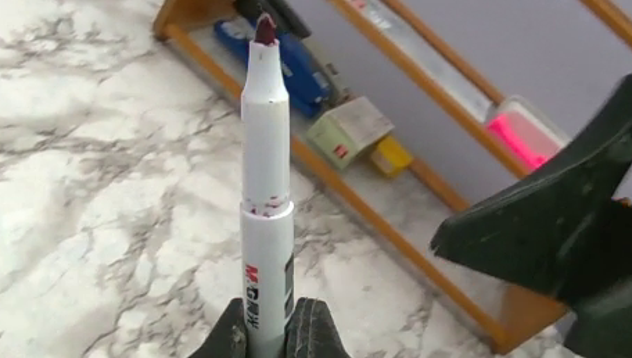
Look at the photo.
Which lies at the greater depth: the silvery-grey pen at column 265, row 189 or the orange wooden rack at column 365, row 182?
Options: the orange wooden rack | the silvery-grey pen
the orange wooden rack
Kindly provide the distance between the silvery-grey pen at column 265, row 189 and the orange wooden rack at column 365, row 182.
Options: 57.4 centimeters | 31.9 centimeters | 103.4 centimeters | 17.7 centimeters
57.4 centimeters
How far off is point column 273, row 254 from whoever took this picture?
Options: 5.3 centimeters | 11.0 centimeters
11.0 centimeters
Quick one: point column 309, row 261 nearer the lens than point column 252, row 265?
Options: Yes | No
No
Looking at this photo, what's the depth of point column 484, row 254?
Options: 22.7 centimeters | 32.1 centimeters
22.7 centimeters
